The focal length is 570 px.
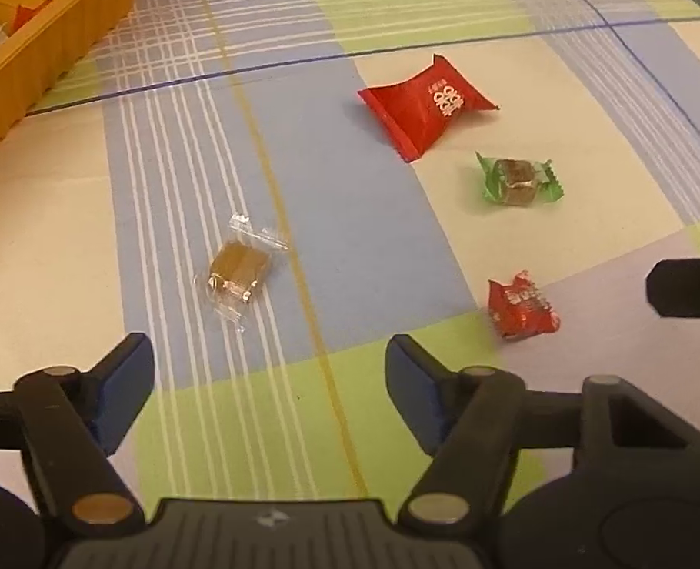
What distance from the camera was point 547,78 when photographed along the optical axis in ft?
1.10

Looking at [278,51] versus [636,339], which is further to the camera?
[278,51]

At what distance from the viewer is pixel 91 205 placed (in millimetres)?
247

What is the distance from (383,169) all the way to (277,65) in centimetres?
9.4

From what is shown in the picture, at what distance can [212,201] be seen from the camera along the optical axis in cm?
25.7

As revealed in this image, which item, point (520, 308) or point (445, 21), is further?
point (445, 21)

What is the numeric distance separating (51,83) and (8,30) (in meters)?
0.08

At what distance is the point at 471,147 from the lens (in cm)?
29.4

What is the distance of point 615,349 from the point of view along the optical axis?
242mm

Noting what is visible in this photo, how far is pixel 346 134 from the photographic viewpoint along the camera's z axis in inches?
11.36

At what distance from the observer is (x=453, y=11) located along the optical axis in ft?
1.18

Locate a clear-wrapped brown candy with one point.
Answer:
[238, 270]

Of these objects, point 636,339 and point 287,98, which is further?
point 287,98

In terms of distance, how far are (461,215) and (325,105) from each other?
3.76 inches

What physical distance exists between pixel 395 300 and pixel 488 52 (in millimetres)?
193

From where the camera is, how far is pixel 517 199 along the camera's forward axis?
272 mm

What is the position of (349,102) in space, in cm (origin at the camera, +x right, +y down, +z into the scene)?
(0.1, -9.8, 30.0)

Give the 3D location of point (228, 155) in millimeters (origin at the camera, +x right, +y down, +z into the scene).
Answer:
(-59, -63, 272)
